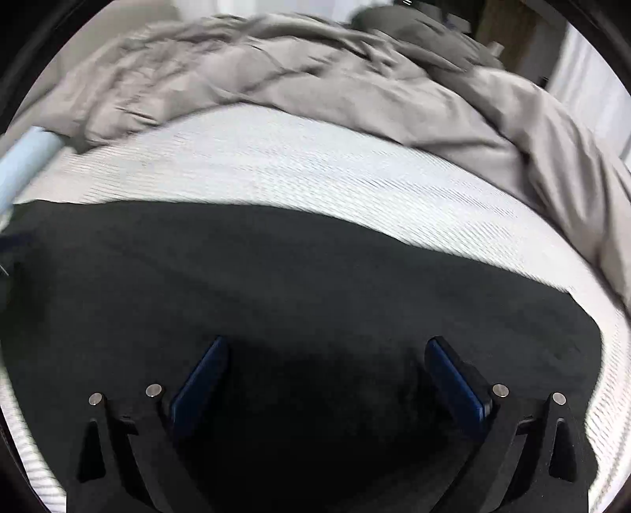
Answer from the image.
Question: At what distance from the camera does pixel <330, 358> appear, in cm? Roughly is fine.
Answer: It's roughly 12 centimeters from the lens.

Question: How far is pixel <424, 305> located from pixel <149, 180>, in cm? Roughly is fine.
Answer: Just about 33 centimeters.

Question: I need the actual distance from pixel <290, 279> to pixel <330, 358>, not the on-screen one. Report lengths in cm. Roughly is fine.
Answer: ~5 centimeters

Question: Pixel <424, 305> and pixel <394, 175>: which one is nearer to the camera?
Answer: The nearer one is pixel <424, 305>.

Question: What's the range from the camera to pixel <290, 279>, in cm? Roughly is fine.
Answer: About 14 centimeters from the camera.

